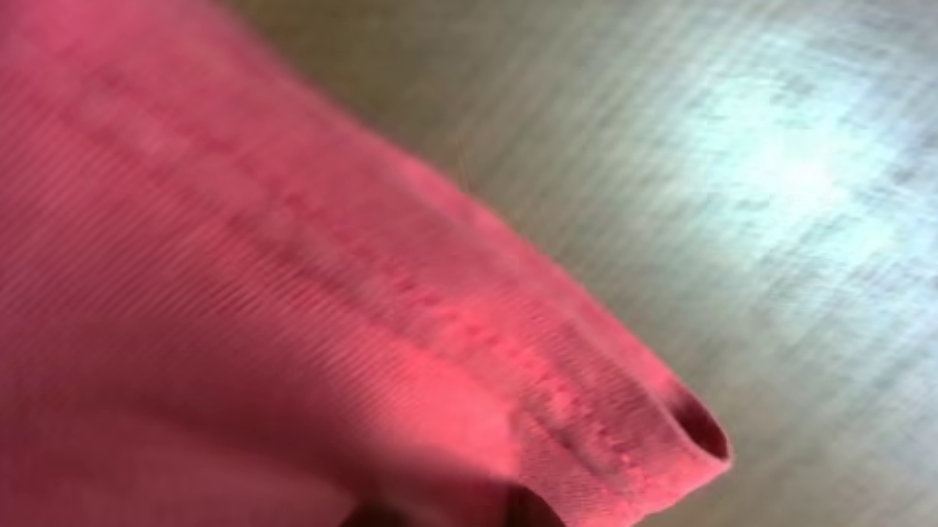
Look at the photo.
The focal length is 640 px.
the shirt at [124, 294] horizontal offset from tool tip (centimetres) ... left: 4
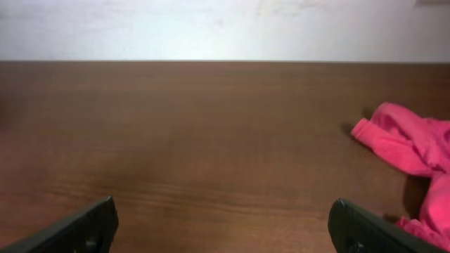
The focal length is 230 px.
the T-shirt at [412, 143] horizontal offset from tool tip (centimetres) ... right: 28
